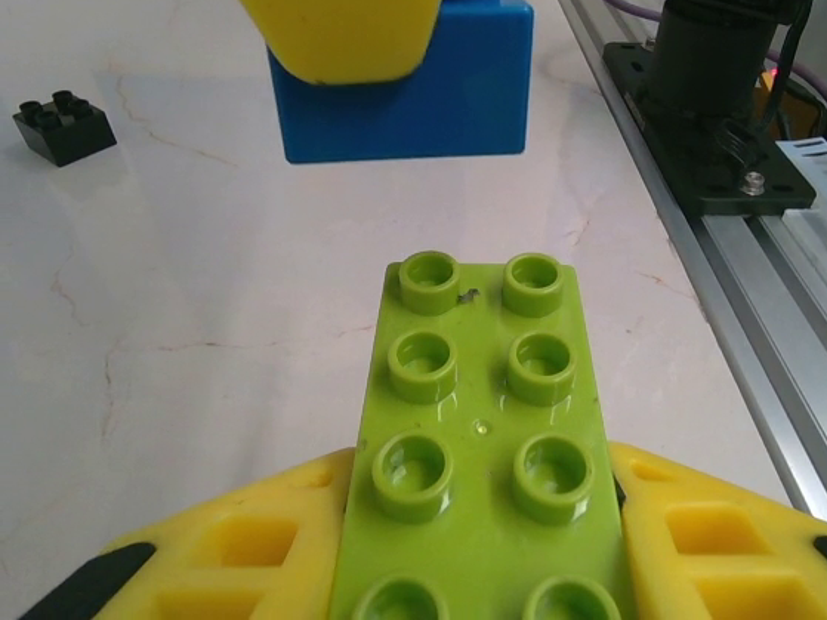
### From the camera's view, does putting your hand on the right side of the tiny black brick located at (x=62, y=127) and pushing move the tiny black brick located at (x=62, y=127) toward the lime green brick located at (x=477, y=398)?
(A) no (B) yes
A

### Which would a tape measure from the camera show a smaller reading for, the tiny black brick located at (x=62, y=127) or the lime green brick located at (x=477, y=398)?
(A) the lime green brick (B) the tiny black brick
A

### Is the strip of image to the left of the tiny black brick located at (x=62, y=127) narrower than the strip to its right?
(A) yes (B) no
A

### If a depth map placed the tiny black brick located at (x=62, y=127) at the distance where the lime green brick located at (x=477, y=398) really is, would the mapped distance for the tiny black brick located at (x=62, y=127) be too low or too high?
(A) too high (B) too low
B

